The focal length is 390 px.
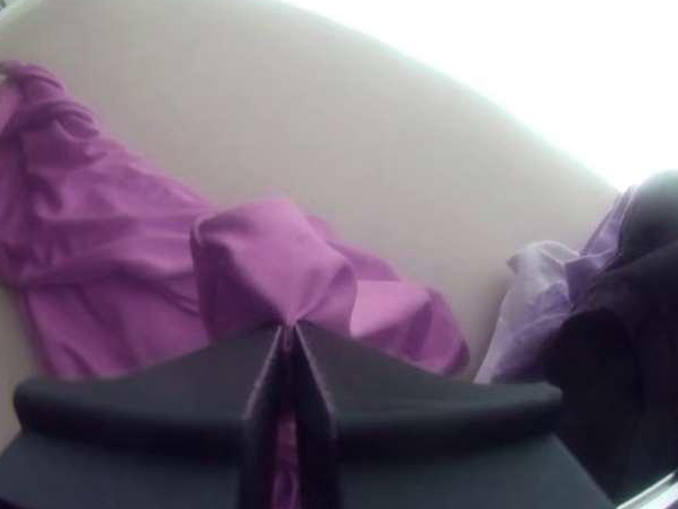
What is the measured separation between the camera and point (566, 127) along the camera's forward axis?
1.233 ft

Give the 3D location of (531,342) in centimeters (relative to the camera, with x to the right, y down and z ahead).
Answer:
(10.7, 4.9, 19.1)

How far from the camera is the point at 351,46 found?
390mm

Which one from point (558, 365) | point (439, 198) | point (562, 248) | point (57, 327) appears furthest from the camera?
point (439, 198)

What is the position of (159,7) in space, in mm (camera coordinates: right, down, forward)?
(-240, -341, 410)

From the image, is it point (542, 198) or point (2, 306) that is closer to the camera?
point (2, 306)

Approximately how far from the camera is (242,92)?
0.342m

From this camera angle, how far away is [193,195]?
0.272m

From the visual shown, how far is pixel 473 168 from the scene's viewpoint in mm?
331

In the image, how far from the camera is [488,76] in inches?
15.55

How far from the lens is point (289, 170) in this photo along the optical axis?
30.8 cm

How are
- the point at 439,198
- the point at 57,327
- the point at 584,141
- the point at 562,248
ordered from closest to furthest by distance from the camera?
the point at 57,327 < the point at 562,248 < the point at 439,198 < the point at 584,141

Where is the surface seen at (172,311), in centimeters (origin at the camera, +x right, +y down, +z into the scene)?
(-10.1, 3.6, 22.0)

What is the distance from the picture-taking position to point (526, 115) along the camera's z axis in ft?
1.226

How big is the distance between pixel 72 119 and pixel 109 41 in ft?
0.591

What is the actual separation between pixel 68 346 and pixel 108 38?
39.6cm

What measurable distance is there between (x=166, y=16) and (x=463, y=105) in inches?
15.30

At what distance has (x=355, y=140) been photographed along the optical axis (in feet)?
1.080

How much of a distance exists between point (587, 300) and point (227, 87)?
35.0 centimetres

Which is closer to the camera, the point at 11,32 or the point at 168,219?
the point at 168,219

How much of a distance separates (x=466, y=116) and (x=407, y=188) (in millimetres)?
121

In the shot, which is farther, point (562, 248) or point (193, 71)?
point (193, 71)

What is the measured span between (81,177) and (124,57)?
0.201 meters
